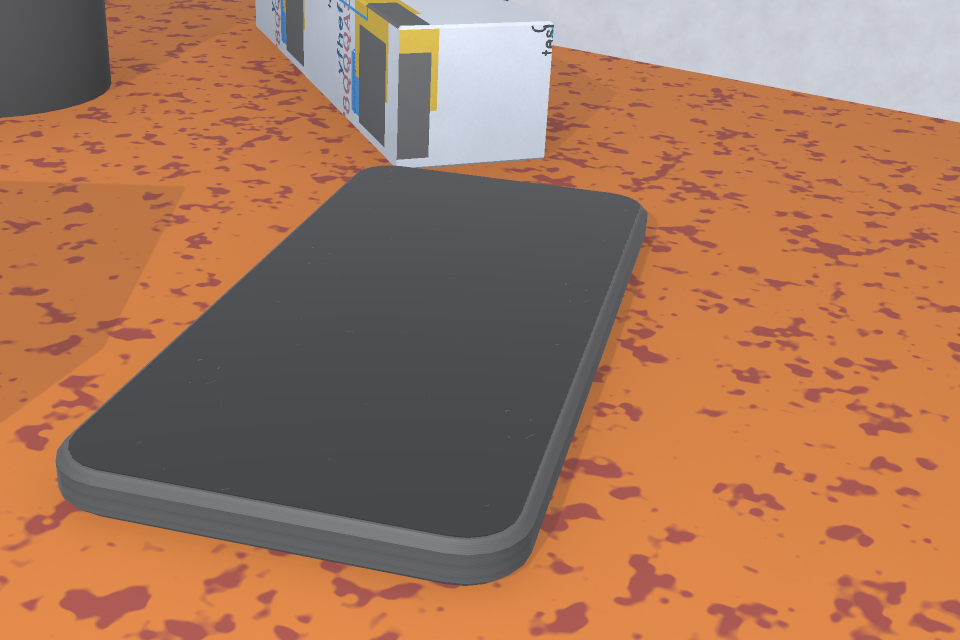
distance from the spot at (663, 571) to the phone at pixel (378, 380): 6.1 cm
distance from the box at pixel (425, 73) to the spot at (345, 57): 5.3 cm
distance from the spot at (392, 37) to the spot at (252, 228): 7.0 cm
distance from the spot at (88, 389) to the spot at (315, 501): 6.5 cm
